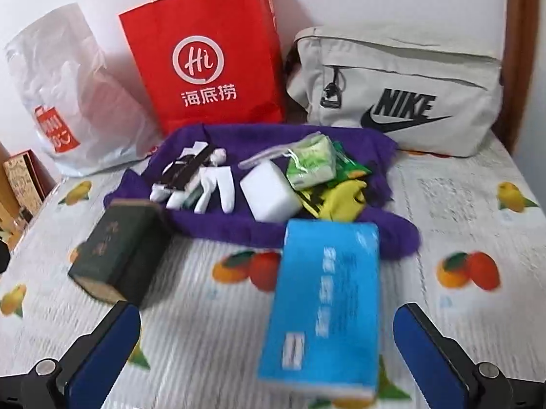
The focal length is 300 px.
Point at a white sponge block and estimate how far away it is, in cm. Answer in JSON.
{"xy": [273, 202], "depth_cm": 33.1}
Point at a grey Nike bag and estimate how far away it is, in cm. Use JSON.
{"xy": [425, 89], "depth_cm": 36.2}
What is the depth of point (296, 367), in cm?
19.3
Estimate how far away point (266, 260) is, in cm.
33.2
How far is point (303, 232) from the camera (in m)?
0.276
